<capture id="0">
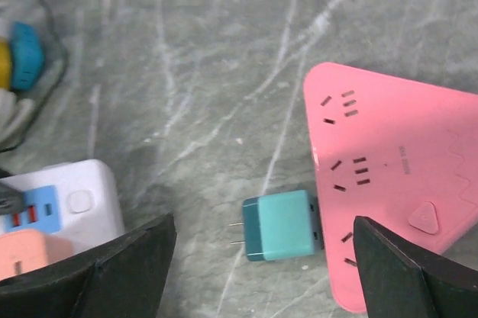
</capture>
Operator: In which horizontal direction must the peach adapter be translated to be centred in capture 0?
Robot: right
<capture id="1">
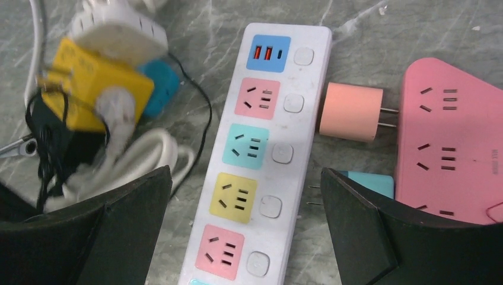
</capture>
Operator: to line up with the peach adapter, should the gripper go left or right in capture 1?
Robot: right
